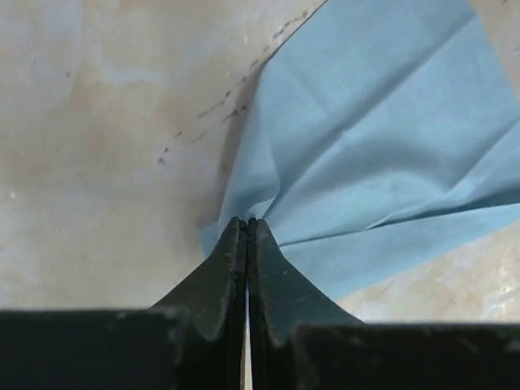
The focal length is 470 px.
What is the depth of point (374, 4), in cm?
15.6
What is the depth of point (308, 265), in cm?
17.3
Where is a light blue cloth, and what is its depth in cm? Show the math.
Position in the image: (387, 152)
Edge pixels: (228, 185), (496, 58)
Apparent span = √((496 - 228)² + (185 - 58)²) = 297 px
True span ≈ 11.2 cm
Depth = focal length · true span / apparent span = 470 · 11.2 / 297 = 17.7 cm
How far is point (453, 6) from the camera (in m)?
0.16
